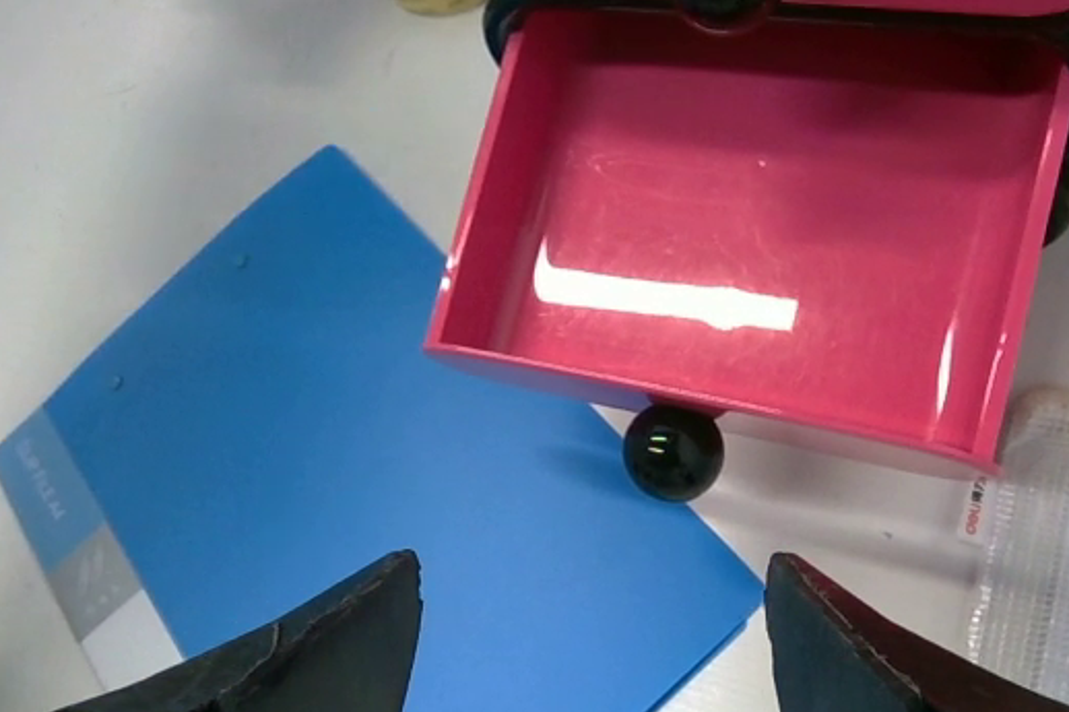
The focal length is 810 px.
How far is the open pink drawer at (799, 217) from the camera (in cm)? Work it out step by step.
Physical span: about 16.9 cm
Opposite edges: (482, 150), (1037, 267)
Apparent span = sqrt((1037 - 482)^2 + (267 - 150)^2) = 567 px
Depth = focal length * physical span / apparent span = 810 * 16.9 / 567 = 24.1 cm
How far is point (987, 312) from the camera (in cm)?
23.0
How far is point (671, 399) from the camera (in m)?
0.229
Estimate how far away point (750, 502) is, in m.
0.309
